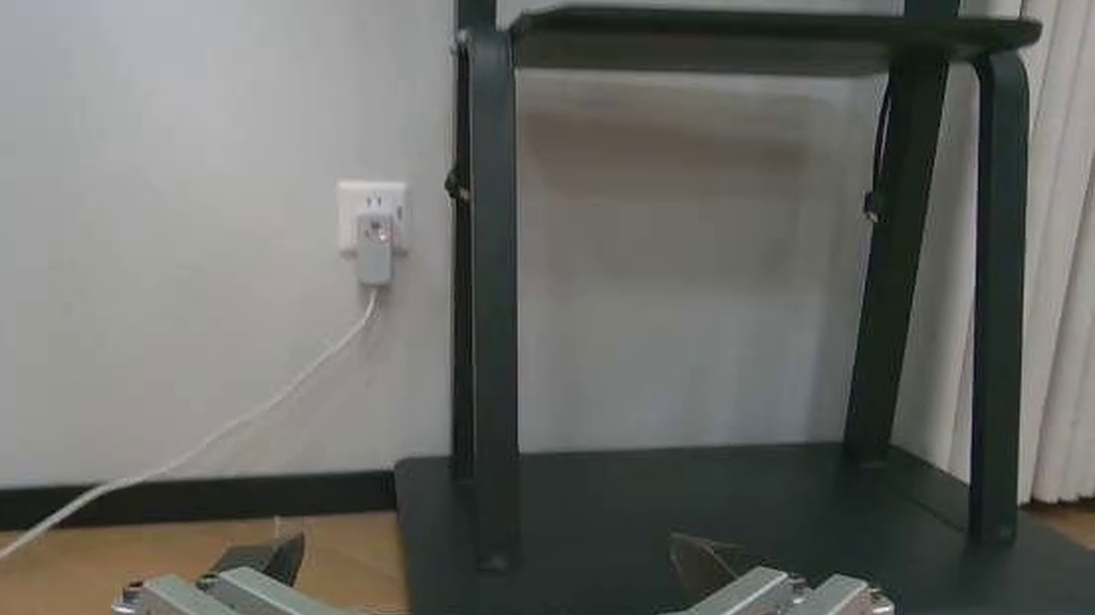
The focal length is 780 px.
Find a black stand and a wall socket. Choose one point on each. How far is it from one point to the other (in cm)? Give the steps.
Black stand: pixel (536, 534), depth ≈ 81.3 cm
Wall socket: pixel (356, 195), depth ≈ 94.0 cm
Gap across the image ≈ 43.6 cm
Depth gap = 94.0 − 81.3 = 12.7 cm
Straight-line distance = √(gap across the image² + depth gap²) = √(43.6² + 12.7²) = 45.4 cm
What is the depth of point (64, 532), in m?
0.981
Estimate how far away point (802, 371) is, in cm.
110.3
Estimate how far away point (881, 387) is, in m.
0.965
